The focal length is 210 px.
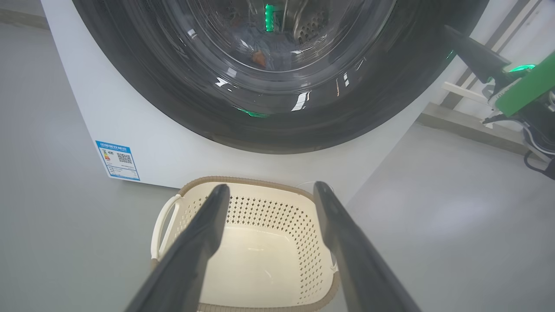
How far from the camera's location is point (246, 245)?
45.6 cm

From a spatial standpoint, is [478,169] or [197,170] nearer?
[197,170]

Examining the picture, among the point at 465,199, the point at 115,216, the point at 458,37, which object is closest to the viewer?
the point at 458,37

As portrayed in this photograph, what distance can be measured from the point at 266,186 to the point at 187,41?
0.933 ft

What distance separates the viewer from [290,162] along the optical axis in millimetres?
433

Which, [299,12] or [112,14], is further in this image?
[299,12]

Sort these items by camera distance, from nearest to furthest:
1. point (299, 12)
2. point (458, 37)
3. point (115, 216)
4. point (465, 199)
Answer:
point (458, 37)
point (299, 12)
point (115, 216)
point (465, 199)

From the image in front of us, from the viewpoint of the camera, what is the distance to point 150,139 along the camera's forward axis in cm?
38.8

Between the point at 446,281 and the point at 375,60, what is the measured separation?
59.9cm

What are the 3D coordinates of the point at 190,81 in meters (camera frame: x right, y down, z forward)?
(-0.121, -0.100, 0.290)

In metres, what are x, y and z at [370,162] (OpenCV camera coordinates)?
(0.195, 0.019, 0.436)

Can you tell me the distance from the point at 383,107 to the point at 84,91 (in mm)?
460

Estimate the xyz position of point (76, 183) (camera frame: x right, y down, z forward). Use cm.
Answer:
(-45.2, 6.9, 45.5)

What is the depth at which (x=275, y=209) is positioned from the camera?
46.3 centimetres

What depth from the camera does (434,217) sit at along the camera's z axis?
696 mm

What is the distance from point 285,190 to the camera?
0.43m

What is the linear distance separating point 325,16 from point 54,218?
2.009ft

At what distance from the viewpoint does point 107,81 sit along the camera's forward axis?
31.1 centimetres

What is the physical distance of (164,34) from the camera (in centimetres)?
26.1

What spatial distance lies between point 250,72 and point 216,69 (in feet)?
0.17

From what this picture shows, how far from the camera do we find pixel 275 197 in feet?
1.45

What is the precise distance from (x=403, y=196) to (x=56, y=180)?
989 mm

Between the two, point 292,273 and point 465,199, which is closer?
point 292,273
